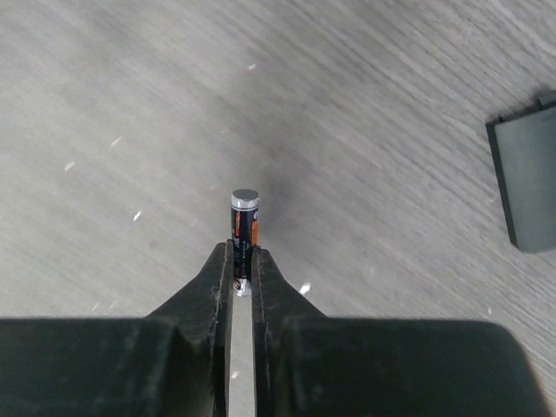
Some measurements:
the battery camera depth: 13 cm
